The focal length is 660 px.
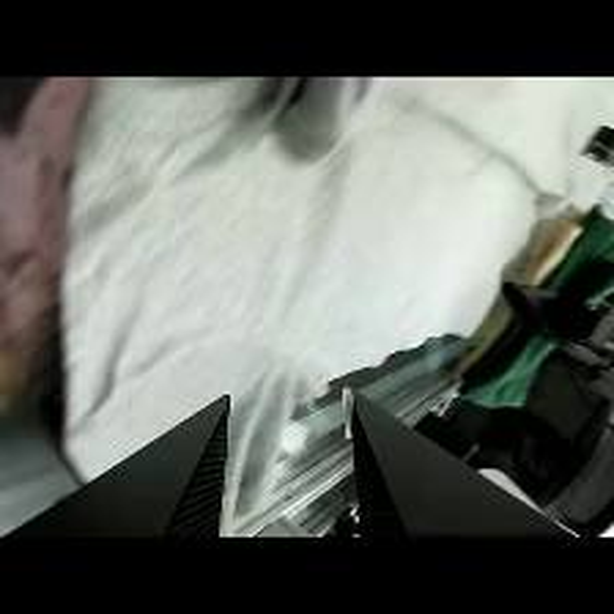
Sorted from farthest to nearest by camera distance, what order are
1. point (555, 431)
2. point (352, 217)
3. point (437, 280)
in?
point (555, 431) > point (437, 280) > point (352, 217)

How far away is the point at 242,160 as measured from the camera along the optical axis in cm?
26.4

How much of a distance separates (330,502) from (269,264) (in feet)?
1.530

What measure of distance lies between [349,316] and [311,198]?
0.159 metres

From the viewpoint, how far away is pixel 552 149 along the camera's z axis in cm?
66.1

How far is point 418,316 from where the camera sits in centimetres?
62.4

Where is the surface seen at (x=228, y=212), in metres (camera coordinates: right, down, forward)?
(-0.024, -0.044, 0.277)

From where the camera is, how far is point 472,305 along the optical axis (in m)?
0.800

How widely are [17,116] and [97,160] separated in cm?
3.2

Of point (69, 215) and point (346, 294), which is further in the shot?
point (346, 294)

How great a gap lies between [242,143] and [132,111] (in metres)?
0.061

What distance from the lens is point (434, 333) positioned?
720mm

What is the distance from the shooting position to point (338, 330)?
1.535 feet

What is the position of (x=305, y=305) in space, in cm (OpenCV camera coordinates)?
(1.2, -0.7, 39.7)

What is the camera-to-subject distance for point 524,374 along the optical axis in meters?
1.020

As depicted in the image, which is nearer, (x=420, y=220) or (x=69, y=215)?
(x=69, y=215)

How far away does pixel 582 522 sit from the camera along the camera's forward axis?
163.3 cm

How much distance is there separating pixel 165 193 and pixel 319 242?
0.458ft

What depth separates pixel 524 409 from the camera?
5.597 feet

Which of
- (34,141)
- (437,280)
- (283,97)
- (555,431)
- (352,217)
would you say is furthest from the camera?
(555,431)

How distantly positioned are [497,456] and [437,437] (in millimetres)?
1015

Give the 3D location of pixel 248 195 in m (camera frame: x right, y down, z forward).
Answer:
(-0.016, -0.052, 0.282)

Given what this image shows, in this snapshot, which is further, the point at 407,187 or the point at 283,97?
the point at 407,187
